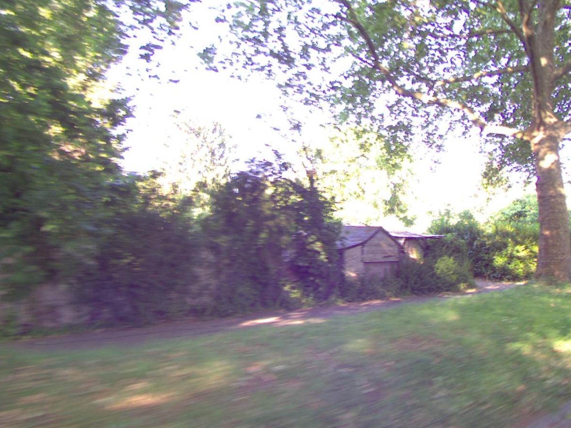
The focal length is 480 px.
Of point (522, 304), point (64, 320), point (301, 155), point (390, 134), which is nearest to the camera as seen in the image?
point (522, 304)

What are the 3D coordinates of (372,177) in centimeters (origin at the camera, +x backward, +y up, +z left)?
(-5718, 421, -1042)

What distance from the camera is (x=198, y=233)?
1148 cm

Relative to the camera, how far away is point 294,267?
14258mm

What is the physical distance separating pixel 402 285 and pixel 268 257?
639 cm

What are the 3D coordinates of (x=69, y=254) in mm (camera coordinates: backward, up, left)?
(-9104, -755, 4125)

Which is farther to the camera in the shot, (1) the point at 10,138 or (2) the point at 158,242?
(1) the point at 10,138

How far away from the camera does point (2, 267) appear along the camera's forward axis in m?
9.16

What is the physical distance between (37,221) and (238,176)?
4.94m

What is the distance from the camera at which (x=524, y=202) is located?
44998mm

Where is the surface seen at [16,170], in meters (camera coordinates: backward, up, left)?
(-10.44, 0.90, 5.87)

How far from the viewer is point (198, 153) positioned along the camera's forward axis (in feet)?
224

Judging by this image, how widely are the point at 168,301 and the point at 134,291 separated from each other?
1.13 m

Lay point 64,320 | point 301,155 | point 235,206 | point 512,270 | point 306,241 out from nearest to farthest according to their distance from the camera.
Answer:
point 64,320, point 235,206, point 306,241, point 301,155, point 512,270

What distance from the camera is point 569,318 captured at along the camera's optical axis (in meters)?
7.07

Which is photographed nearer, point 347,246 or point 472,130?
point 347,246

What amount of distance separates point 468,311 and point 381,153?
42.5 feet

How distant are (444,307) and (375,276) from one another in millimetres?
7895

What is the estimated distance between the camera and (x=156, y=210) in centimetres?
1063

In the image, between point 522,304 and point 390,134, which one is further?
point 390,134

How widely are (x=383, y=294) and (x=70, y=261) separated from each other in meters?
10.4

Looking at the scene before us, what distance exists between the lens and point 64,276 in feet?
32.6

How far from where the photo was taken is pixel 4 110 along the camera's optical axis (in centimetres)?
1054
